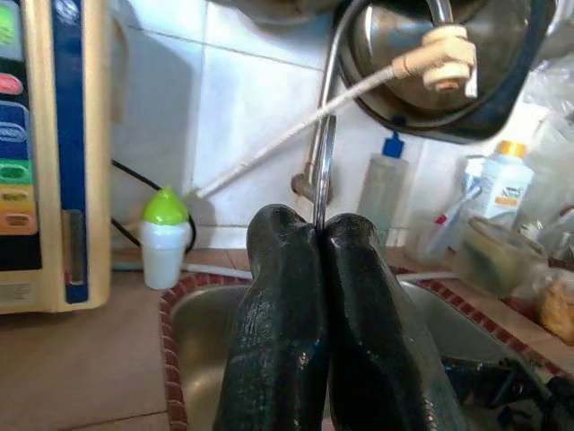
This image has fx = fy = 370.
How far into the scene is pixel (245, 123), counting from the camera? Use meters. ~0.489 m
At what distance from the camera does pixel (226, 75) appear? Use meters. ~0.460 m
How far into the scene is pixel (68, 334), counting from the camera? Use meters. ~0.322 m
I want to know how far pixel (449, 250) is from the camera. Use meters. ~0.623 m
